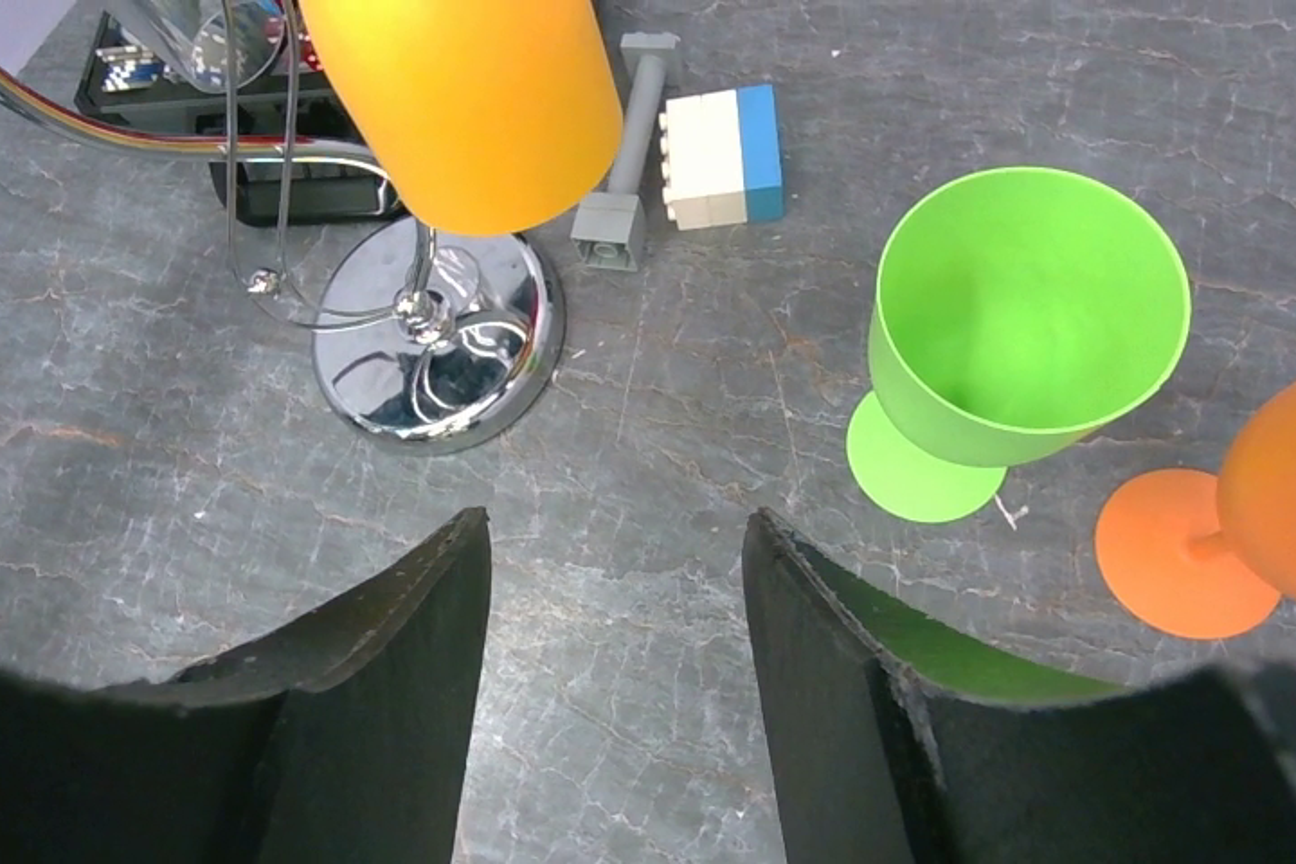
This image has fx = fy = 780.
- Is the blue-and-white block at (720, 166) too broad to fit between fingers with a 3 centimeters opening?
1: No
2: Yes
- 2
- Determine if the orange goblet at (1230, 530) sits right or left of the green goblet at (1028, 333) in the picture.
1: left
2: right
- 2
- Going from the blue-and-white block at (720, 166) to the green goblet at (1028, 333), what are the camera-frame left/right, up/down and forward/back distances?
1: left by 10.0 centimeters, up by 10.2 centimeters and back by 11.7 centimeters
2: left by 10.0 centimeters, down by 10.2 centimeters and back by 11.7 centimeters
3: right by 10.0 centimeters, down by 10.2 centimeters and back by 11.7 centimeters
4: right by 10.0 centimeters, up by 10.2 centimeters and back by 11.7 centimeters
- 3
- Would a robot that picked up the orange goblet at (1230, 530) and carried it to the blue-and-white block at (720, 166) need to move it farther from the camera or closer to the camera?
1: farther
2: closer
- 1
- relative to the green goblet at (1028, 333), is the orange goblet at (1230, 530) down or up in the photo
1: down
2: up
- 1
